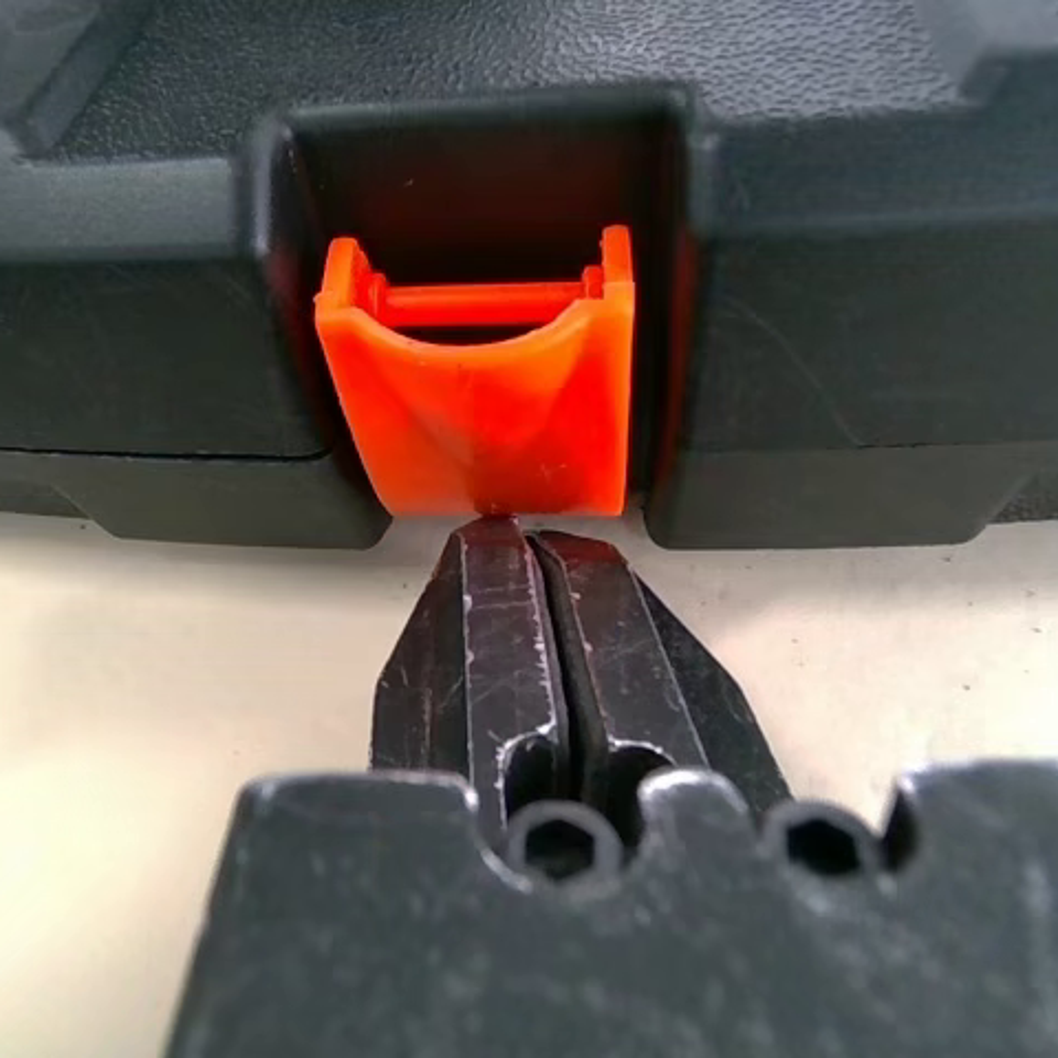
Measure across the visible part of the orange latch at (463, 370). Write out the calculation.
Real span ≈ 2.6 cm
Endpoints: (329, 370), (631, 370)
Span in the image = 631 − 329 = 302 px
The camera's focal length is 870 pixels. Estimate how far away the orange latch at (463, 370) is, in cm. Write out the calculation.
Depth = focal length × real span ÷ span in the image = 870 × 2.6 ÷ 302 = 7.5 cm
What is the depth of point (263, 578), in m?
0.12
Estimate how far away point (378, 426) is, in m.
0.08
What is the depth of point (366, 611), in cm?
11.7
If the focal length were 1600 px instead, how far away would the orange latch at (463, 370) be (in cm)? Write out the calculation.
Depth = focal length × real span ÷ span in the image = 1600 × 2.6 ÷ 302 = 13.8 cm
